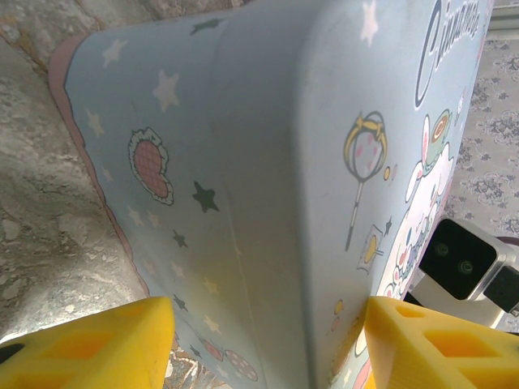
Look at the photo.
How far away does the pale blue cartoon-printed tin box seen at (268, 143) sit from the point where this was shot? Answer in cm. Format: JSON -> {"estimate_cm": 4.5}
